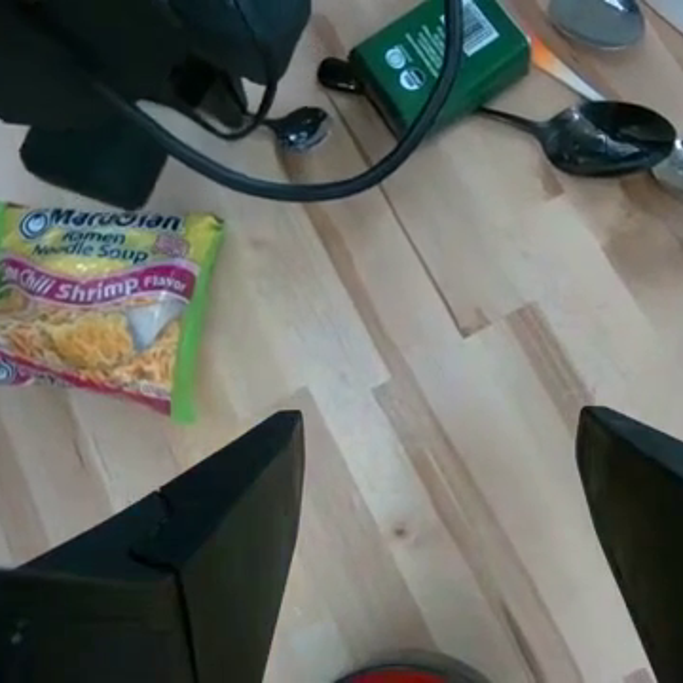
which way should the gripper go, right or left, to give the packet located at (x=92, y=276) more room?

right

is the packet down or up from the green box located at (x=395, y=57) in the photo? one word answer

down

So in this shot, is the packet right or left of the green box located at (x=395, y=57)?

left

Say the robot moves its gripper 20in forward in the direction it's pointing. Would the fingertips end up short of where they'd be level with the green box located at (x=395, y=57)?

No

